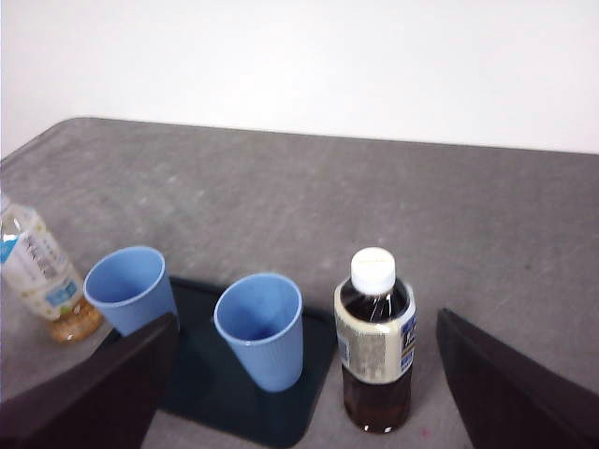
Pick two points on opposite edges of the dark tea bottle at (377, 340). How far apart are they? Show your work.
Real size ≈ 6.0 cm
Edges: (338, 344), (415, 337)
Size in pixels = √((415 − 338)² + (344 − 337)²) = 77 px
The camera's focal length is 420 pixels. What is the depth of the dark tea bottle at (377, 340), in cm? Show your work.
Distance from the camera = focal length × real size ÷ size in pixels = 420 × 6.0 ÷ 77 = 32.7 cm
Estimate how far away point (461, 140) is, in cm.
75.4
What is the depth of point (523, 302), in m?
0.495
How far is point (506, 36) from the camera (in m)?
0.629
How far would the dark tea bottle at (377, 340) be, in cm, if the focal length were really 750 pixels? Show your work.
Distance from the camera = focal length × real size ÷ size in pixels = 750 × 6.0 ÷ 77 = 58.4 cm
